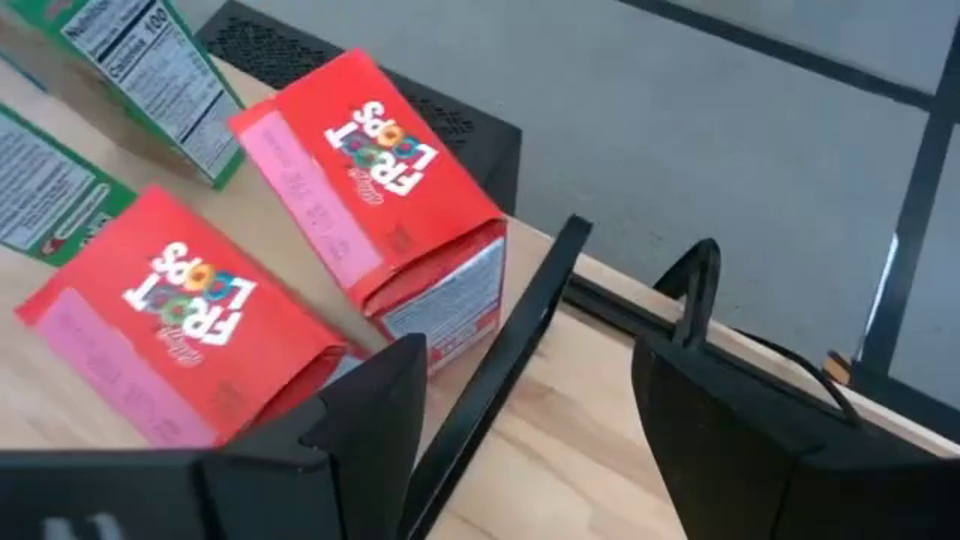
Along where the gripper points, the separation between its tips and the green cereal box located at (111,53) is 9.9 cm.
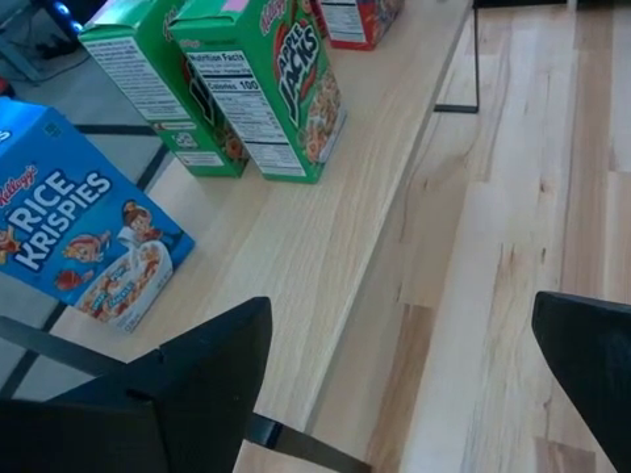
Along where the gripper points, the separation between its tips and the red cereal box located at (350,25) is 29.0 cm.
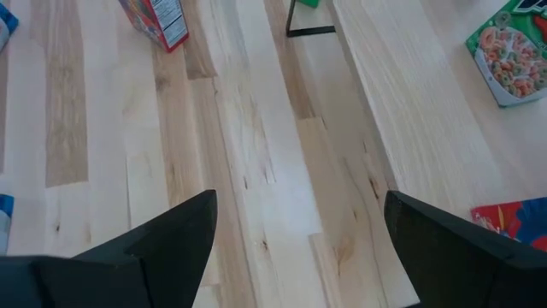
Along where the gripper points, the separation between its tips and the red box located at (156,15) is 26.7 cm.
